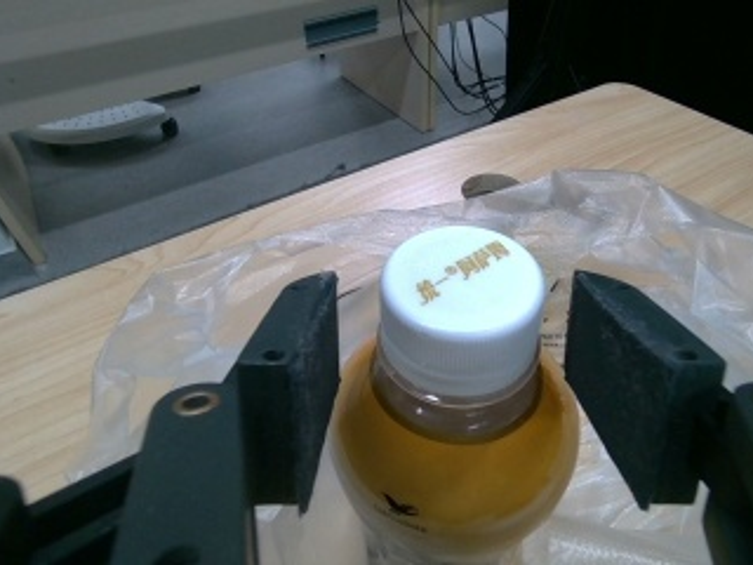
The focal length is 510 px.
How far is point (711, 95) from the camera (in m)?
1.213
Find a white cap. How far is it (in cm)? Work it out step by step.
Location: (464, 286)
Opposite edges: (458, 394), (466, 227)
Size in pixels = √((466 − 458)² + (394 − 227)²) = 167 px
Physical size ≈ 3.1 cm
Depth = focal length × physical size / size in pixels = 510 × 3.1 / 167 = 9.5 cm
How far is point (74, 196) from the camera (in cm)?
145.0
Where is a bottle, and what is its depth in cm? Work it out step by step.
Location: (457, 422)
Opposite edges: (340, 394), (570, 394)
Size in pixels = 570 − 340 = 230 px
Physical size ≈ 4.3 cm
Depth = focal length × physical size / size in pixels = 510 × 4.3 / 230 = 9.5 cm
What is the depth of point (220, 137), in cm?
167.0
